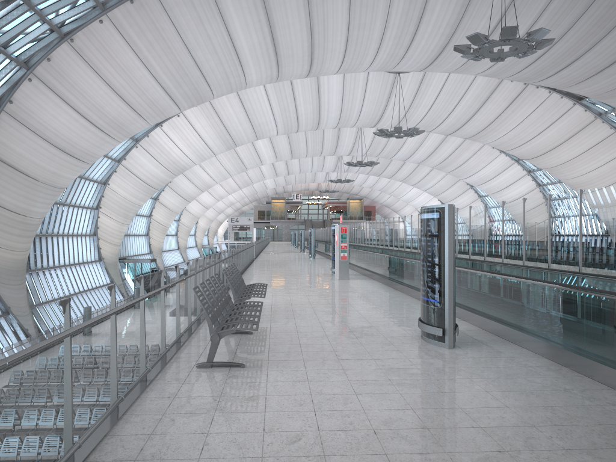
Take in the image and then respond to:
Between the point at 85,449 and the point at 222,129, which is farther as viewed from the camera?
the point at 222,129

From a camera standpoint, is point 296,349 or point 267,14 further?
point 267,14

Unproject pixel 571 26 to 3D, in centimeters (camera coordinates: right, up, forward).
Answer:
(1365, 1059, 2767)

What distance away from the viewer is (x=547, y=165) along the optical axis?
51.2 metres

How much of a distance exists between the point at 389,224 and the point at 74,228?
28.4m

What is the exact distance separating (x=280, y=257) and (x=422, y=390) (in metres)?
29.9

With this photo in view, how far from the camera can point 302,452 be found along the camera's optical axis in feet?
11.9

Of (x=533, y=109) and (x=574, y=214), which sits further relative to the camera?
(x=533, y=109)

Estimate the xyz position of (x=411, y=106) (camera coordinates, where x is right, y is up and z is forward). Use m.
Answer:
(8.98, 10.74, 46.14)

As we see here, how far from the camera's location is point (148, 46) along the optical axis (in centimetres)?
2544

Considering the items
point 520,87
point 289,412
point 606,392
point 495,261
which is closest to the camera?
point 289,412

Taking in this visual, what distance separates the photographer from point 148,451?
12.0 feet

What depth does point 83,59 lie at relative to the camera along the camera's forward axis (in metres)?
24.8

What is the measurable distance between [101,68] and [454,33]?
1820 centimetres

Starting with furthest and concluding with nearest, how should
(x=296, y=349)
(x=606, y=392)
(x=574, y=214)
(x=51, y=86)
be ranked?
1. (x=51, y=86)
2. (x=574, y=214)
3. (x=296, y=349)
4. (x=606, y=392)

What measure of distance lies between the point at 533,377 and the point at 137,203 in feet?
151

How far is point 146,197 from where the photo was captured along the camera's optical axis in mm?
48423

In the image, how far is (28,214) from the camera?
29.4 m

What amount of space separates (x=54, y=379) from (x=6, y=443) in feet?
1.98

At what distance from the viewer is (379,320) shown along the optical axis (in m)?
9.18

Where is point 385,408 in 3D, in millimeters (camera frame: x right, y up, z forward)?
(665, -1512, 4554)

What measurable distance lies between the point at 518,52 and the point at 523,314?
18617mm

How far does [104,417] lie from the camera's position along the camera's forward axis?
3.96m
